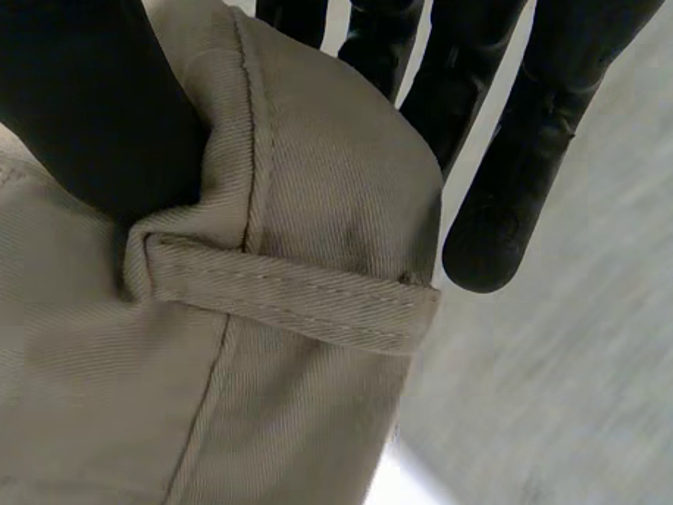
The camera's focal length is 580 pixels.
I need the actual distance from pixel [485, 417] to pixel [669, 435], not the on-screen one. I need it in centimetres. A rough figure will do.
16
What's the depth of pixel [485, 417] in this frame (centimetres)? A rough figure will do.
60
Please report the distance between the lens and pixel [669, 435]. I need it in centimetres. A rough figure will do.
52
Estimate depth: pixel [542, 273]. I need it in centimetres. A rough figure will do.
59
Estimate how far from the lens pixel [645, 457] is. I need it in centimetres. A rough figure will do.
53
